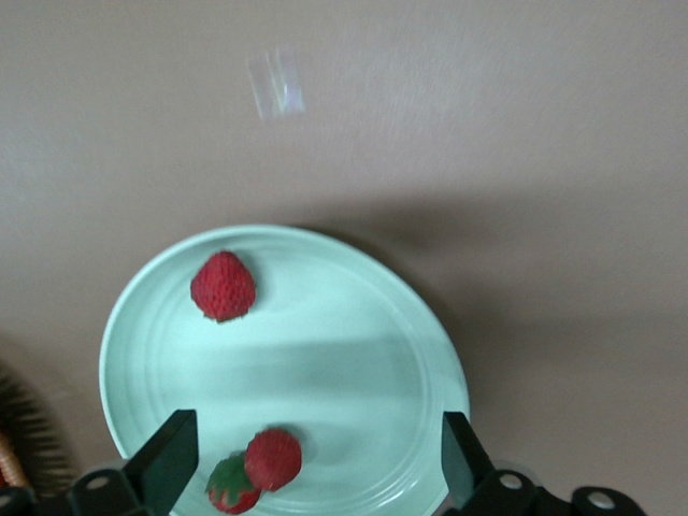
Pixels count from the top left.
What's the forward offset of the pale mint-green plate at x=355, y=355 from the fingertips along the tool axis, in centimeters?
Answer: 6.1
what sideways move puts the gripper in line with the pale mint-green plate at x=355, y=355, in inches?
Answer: right: 0.6
